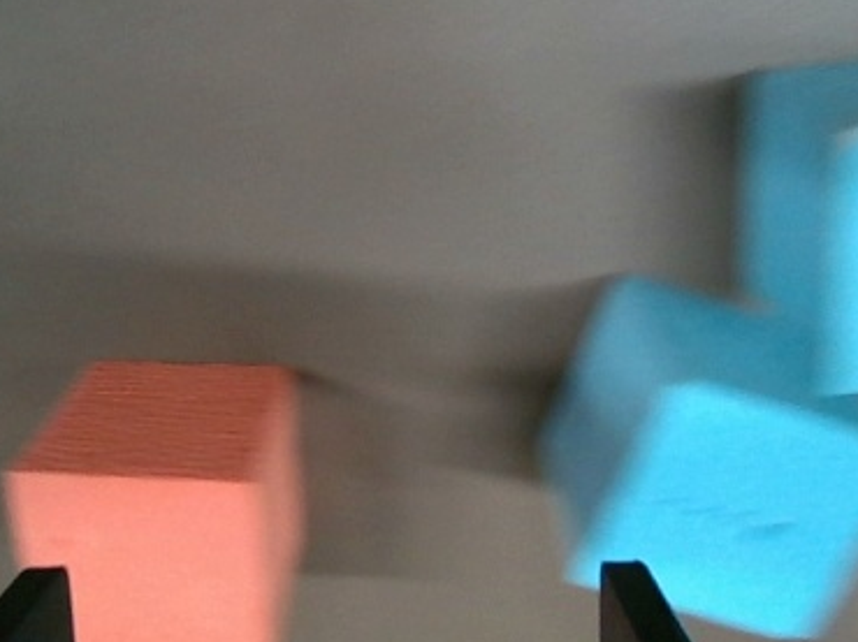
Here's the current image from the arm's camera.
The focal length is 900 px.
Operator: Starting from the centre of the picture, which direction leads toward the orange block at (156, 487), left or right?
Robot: left
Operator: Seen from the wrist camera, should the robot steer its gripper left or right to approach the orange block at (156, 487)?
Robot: left
